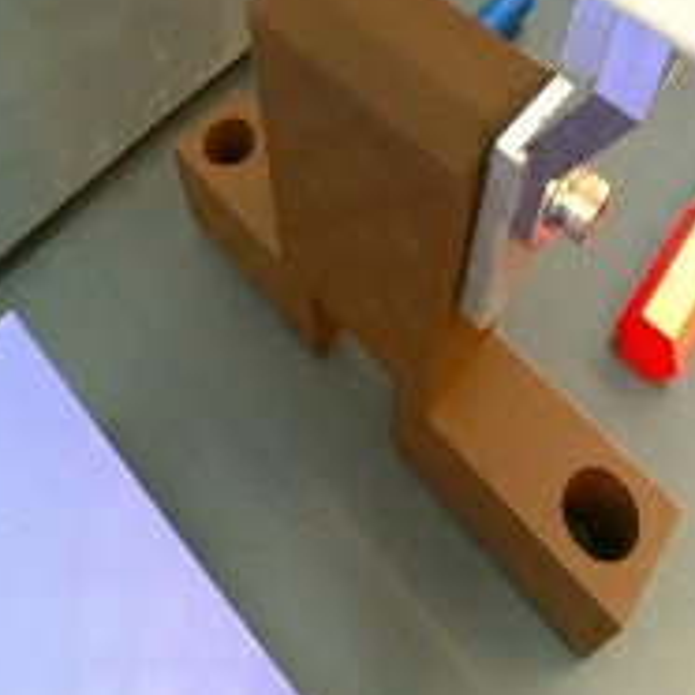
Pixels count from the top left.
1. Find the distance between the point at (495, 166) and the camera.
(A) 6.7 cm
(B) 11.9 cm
B
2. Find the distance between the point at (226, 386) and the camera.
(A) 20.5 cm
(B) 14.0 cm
A
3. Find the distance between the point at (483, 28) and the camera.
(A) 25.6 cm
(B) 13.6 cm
B
